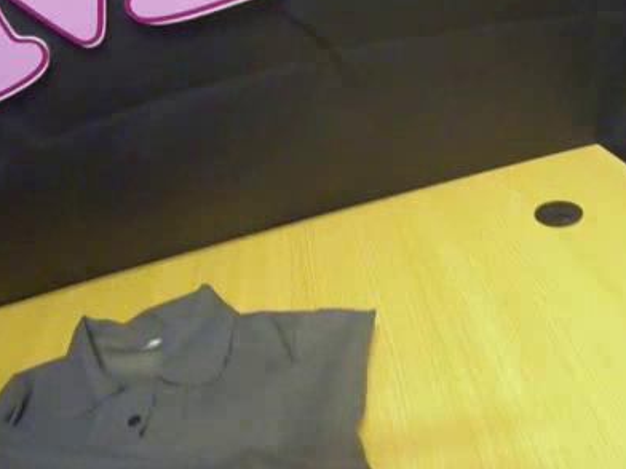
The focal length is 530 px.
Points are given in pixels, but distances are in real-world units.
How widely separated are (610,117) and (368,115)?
1.100 feet

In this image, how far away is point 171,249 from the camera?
0.648m

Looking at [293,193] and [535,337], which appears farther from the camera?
[293,193]

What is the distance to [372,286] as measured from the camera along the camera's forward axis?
503 mm

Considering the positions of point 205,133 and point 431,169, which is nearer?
point 205,133

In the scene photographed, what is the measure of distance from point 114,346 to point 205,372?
135mm

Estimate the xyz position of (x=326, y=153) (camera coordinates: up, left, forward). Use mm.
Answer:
(104, -16, 574)

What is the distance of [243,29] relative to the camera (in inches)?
17.59

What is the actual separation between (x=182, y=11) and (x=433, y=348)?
0.404m

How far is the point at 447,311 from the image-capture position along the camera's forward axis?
44.0cm

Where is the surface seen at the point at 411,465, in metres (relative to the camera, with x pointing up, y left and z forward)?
(-0.176, -0.070, 0.312)

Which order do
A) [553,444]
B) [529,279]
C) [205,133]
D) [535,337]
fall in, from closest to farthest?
1. [553,444]
2. [535,337]
3. [529,279]
4. [205,133]

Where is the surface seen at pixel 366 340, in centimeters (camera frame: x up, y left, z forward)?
(-9.5, -4.3, 39.6)

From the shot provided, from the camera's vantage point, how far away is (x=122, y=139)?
1.676 ft

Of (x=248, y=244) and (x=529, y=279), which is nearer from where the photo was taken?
(x=529, y=279)

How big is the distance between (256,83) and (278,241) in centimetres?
22.8

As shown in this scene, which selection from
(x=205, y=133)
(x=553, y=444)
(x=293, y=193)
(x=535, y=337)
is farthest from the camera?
(x=293, y=193)

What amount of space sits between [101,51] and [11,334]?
0.466 metres

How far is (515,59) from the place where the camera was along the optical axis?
51.0 cm

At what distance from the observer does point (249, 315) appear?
1.653ft

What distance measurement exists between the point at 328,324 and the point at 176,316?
0.608 ft

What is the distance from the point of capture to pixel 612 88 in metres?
0.546

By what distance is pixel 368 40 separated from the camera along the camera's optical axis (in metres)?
0.475
